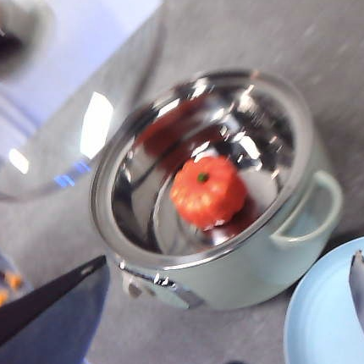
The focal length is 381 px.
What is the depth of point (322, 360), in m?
0.356
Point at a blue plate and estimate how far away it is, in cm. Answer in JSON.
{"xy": [325, 320], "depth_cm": 37.3}
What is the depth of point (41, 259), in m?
0.582
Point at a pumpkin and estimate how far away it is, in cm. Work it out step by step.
Position in the image: (209, 189)
Opposite edges: (190, 160), (224, 223)
Apparent span = sqrt((224 - 190)^2 + (223 - 160)^2) = 72 px
Real span ≈ 7.9 cm
Distance from the camera = focal length * real span / apparent span = 381 * 7.9 / 72 = 41.8 cm
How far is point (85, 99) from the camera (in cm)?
78.7
